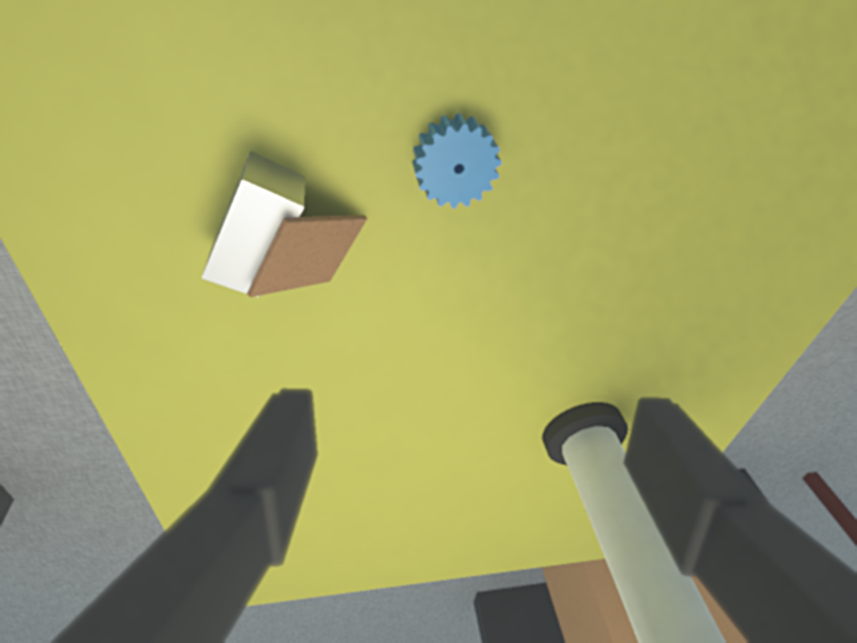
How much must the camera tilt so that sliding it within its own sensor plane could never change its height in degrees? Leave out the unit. 42
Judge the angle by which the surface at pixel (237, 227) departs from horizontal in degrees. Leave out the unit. 0
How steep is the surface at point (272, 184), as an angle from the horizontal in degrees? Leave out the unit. 90
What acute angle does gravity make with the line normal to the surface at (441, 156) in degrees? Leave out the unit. 0
